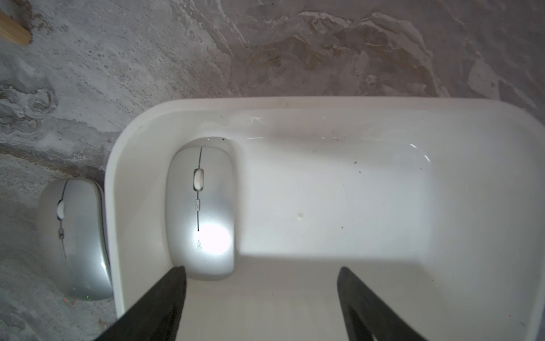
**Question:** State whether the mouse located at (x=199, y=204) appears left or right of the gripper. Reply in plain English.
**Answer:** The side of the gripper that the mouse located at (x=199, y=204) is on is the left.

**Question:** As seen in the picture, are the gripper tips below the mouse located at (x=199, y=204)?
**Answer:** Yes.

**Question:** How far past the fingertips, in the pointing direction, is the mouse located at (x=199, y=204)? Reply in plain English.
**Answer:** In the gripper's forward direction, the gap from the tips to the mouse located at (x=199, y=204) measures 2.3 inches.

